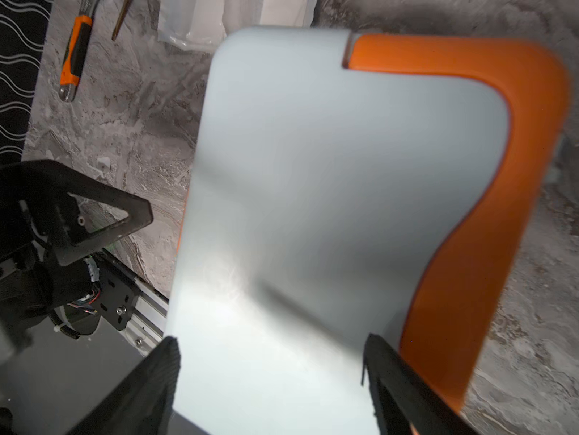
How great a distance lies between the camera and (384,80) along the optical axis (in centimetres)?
10.1

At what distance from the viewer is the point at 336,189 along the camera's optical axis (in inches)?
4.34

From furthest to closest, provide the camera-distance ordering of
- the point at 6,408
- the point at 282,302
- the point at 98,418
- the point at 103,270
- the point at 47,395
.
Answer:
the point at 6,408
the point at 47,395
the point at 103,270
the point at 282,302
the point at 98,418

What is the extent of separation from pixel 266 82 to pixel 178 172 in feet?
0.78

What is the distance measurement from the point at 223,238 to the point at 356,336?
8.0cm

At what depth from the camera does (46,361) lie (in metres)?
0.41

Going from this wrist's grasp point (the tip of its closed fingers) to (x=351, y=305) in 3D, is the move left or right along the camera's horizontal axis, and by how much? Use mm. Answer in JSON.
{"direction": "right", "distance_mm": 33}

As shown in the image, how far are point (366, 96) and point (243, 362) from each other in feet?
0.46

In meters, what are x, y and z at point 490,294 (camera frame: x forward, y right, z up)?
(0.099, 0.077, -0.027)

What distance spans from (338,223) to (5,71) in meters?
0.63

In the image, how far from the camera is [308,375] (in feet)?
0.41

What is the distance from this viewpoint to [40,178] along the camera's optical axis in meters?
0.14

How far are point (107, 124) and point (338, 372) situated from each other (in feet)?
1.37

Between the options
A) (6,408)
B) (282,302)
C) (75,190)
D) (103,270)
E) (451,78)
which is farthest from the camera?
(6,408)

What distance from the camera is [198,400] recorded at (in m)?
0.15

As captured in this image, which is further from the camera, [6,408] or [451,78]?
[6,408]

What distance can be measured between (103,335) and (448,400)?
1.475 feet

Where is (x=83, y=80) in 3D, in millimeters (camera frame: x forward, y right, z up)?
(349, -317, 196)

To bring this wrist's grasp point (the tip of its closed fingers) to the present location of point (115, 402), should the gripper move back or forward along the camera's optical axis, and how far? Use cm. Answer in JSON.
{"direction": "back", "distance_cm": 3.4}

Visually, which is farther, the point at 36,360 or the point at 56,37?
the point at 36,360

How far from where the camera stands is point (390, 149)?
0.10 m

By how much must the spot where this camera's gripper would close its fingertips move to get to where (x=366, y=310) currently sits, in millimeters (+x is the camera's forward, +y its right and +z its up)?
(16, 39, 10)

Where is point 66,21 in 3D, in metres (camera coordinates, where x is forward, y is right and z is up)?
(0.352, -0.350, 0.285)

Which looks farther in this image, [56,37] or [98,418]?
[56,37]

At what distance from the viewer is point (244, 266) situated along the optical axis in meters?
0.13

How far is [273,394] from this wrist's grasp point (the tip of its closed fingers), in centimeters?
5.3

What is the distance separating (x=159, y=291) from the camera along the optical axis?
0.33 m
